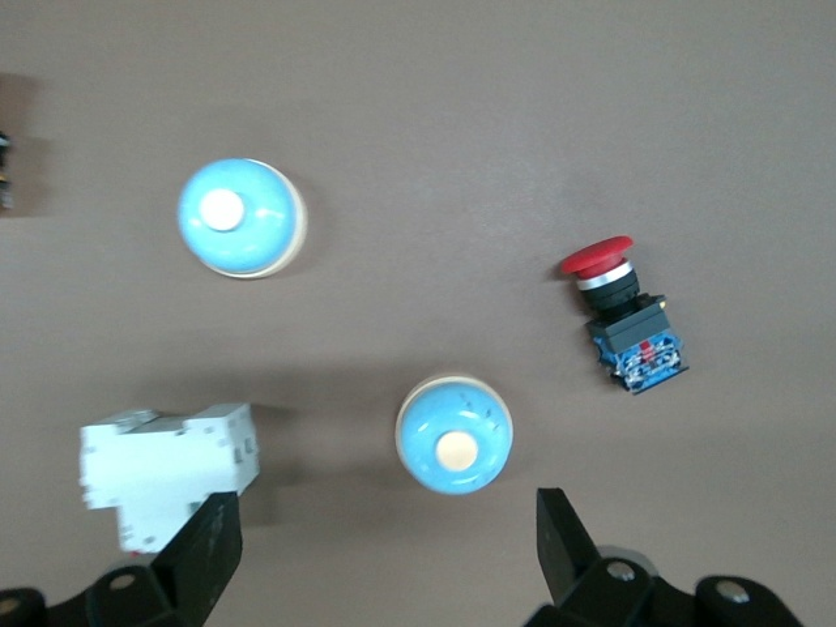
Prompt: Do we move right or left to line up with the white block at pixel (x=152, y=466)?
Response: Left, no doubt.

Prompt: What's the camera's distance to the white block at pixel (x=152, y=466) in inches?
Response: Roughly 10.0 inches.

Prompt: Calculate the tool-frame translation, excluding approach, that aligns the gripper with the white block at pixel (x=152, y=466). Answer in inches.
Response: Go 4.9 inches to the left and 1.1 inches down.

